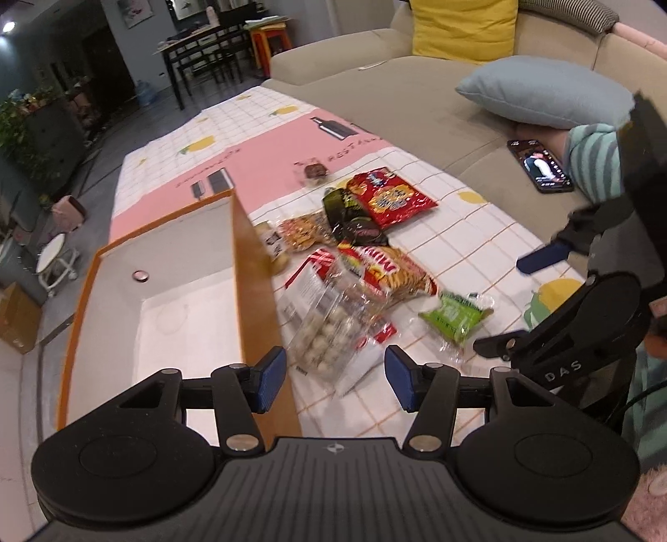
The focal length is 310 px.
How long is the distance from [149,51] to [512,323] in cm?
530.7

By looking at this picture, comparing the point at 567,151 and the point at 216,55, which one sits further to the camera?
the point at 216,55

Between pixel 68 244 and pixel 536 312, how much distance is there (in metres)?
1.97

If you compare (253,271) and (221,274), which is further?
(221,274)

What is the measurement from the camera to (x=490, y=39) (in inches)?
27.63

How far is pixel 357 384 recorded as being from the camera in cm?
29.3

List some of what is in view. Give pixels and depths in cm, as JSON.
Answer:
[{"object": "small wrapped sweet", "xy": [315, 171], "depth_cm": 48.2}, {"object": "striped sleeve", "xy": [591, 158], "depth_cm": 33.3}, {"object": "blue pillow", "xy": [546, 91], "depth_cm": 39.4}, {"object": "beige sofa", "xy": [375, 79], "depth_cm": 80.9}, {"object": "phone", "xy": [540, 165], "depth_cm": 43.7}, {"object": "dark pack", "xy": [350, 217], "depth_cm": 39.2}]

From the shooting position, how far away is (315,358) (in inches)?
11.43

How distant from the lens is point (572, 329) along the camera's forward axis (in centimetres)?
12.3

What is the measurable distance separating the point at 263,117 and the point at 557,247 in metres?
0.79

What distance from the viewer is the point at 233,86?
2.73 metres

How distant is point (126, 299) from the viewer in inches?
14.46

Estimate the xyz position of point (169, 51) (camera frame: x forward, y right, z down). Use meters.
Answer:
(2.252, -1.735, -2.389)

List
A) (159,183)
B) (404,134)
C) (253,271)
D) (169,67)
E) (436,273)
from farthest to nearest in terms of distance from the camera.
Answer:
(169,67) > (159,183) > (404,134) > (436,273) > (253,271)

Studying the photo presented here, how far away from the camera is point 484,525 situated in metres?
0.04

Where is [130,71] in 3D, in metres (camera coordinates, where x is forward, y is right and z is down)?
(3.129, -3.108, -3.167)

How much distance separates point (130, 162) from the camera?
2.728 ft

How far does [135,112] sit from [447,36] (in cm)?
448.8
